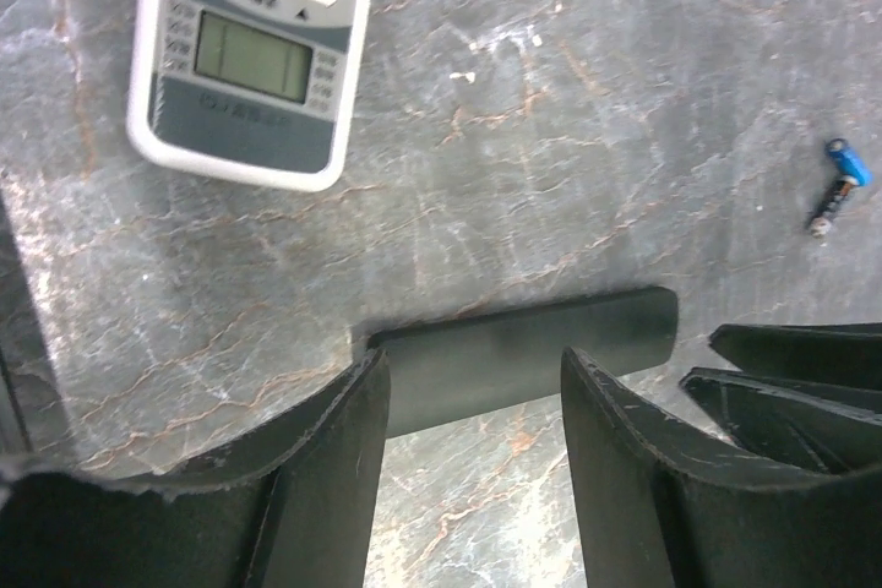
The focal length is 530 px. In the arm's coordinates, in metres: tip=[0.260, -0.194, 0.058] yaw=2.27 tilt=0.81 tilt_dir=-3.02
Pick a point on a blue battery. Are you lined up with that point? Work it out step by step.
Blue battery: at (842, 153)
Spot straight below the gripper: (405, 319)
Offset right in the picture ≈ 0.268 m
Offset up in the picture ≈ 0.061 m
Picture right, in the arm's axes = (cos(yaw), sin(yaw)) = (cos(2.27), sin(2.27)) = (-0.644, 0.765)
Picture up, in the arm's axes = (-sin(yaw), cos(yaw)) = (-0.765, -0.644)
Move = offset right × picture right + offset up × picture up = 0.268 × (-0.644, 0.765) + 0.061 × (-0.765, -0.644) = (-0.219, 0.166) m
Goal = tip + move = (0.260, -0.194) + (-0.219, 0.166) = (0.041, -0.028) m
Distance to move = √((-0.219)² + 0.166²) = 0.275 m
Lined up (within 0.02 m)? 0.275 ≥ 0.02, so no
